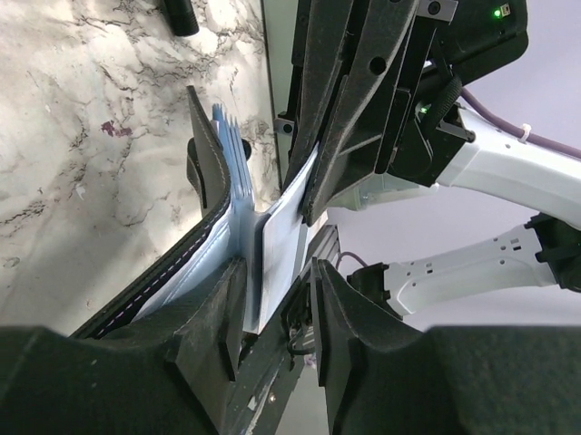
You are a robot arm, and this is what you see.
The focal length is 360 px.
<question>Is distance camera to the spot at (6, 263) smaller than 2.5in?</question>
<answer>no</answer>
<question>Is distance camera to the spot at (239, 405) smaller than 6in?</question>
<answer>no</answer>
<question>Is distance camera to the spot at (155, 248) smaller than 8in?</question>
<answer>no</answer>
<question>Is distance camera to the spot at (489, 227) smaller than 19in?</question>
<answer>no</answer>
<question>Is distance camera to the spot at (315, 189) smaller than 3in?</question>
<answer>no</answer>
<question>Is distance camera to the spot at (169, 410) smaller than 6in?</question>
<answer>yes</answer>
